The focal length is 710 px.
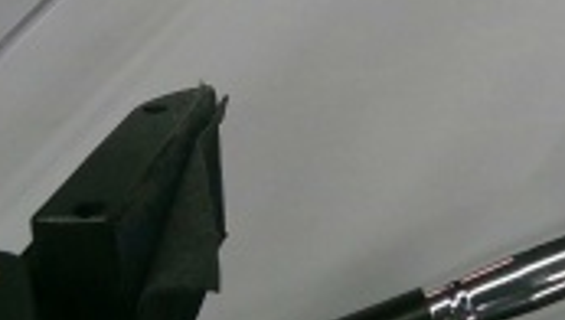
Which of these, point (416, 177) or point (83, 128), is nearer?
point (416, 177)

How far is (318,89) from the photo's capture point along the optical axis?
21.9 cm

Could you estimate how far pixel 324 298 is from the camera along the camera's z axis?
0.20m

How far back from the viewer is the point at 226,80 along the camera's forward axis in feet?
0.74

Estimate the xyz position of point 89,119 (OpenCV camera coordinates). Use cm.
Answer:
(-5.9, -1.3, 22.9)

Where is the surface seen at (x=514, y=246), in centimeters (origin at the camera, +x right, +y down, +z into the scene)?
(6.5, 2.4, 19.4)

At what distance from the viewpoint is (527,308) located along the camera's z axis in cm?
17.6

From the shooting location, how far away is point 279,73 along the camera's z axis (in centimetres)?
22.2

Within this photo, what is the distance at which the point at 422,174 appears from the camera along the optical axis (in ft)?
0.67

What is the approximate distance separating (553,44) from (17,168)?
169mm

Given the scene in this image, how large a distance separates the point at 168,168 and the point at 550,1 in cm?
16.9

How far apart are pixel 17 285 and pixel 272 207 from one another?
0.14m

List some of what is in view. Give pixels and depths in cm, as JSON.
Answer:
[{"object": "brush", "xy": [396, 315], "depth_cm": 18.2}]

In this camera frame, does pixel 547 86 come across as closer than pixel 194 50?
Yes

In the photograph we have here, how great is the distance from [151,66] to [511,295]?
130mm

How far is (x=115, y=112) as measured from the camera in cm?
22.8

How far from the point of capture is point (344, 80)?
218 millimetres

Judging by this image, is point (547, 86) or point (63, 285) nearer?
point (63, 285)
